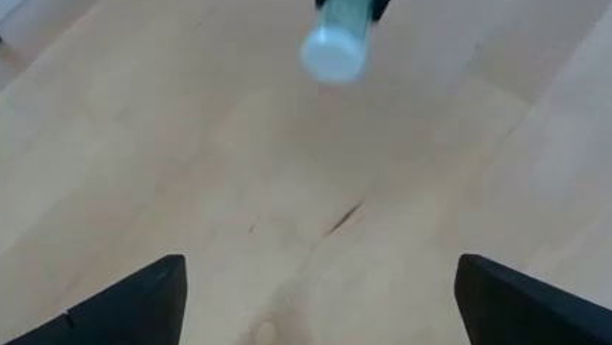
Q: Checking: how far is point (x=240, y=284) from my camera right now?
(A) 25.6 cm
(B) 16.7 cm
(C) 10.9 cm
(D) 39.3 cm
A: A
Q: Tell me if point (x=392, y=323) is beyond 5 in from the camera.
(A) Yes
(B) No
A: A
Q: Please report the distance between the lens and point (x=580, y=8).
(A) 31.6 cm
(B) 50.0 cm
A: A
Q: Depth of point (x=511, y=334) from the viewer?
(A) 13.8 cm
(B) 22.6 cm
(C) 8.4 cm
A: C
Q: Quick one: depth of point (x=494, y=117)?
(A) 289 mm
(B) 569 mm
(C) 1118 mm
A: A
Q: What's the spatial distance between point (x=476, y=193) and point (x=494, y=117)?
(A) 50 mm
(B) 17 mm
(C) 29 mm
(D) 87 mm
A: A
